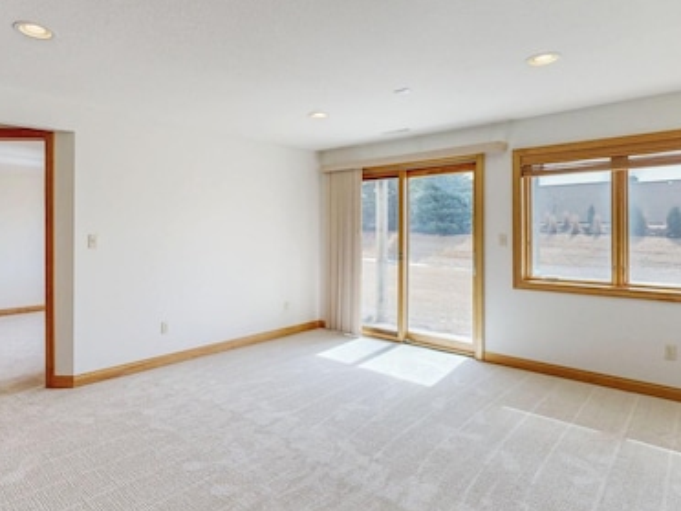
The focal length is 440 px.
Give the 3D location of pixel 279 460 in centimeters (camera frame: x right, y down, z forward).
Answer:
(-36, 112, 251)

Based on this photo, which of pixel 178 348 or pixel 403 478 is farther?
pixel 178 348

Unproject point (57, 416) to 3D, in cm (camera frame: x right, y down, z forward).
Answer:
(-194, 109, 293)

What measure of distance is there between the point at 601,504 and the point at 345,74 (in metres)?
2.65

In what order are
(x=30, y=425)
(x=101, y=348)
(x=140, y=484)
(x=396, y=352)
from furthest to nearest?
(x=396, y=352)
(x=101, y=348)
(x=30, y=425)
(x=140, y=484)

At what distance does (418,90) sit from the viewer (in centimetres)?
319

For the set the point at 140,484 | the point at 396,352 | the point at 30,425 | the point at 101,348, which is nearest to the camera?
the point at 140,484

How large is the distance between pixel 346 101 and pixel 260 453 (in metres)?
2.52

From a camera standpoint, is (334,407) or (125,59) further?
(334,407)

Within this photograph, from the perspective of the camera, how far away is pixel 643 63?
9.18 feet

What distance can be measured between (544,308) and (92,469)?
3.65 m

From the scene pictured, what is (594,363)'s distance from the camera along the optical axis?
390cm

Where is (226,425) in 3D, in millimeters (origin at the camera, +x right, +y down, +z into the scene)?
(-764, 1097, 2903)

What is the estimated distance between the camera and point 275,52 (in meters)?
2.40

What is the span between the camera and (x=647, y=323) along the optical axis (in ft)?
12.0

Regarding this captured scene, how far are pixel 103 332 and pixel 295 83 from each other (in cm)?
260

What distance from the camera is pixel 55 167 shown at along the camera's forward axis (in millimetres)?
3387

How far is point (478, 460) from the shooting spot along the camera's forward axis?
102 inches

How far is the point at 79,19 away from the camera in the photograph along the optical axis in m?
1.94

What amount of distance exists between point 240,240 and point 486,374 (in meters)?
2.76

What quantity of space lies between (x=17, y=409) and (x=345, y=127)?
354 cm

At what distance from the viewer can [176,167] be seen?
4130 mm

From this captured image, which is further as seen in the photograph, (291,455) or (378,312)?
(378,312)
